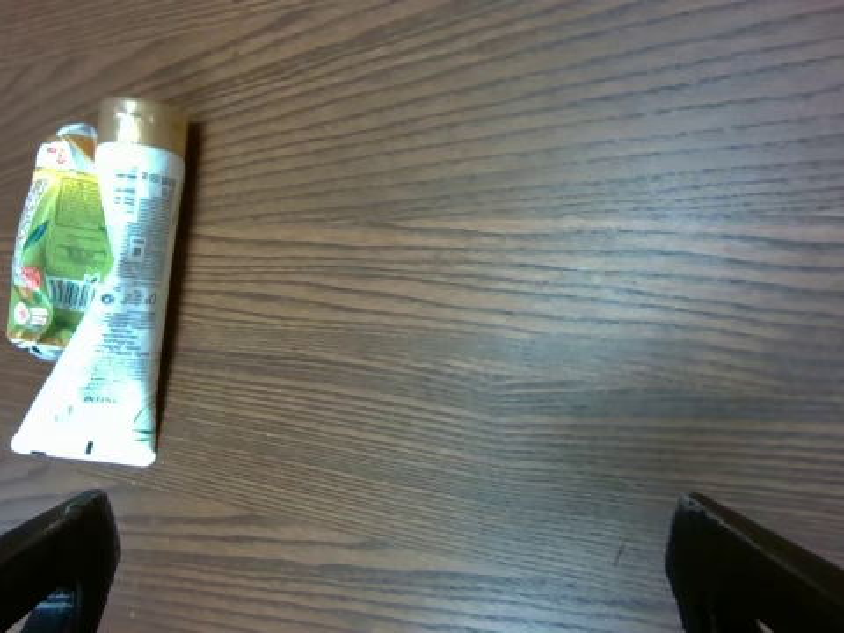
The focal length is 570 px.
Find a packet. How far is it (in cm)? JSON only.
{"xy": [64, 254], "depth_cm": 33.7}
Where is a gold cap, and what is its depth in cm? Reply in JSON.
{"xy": [141, 122], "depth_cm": 30.7}
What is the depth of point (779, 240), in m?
0.223
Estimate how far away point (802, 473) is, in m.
0.219
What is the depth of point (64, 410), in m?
0.317
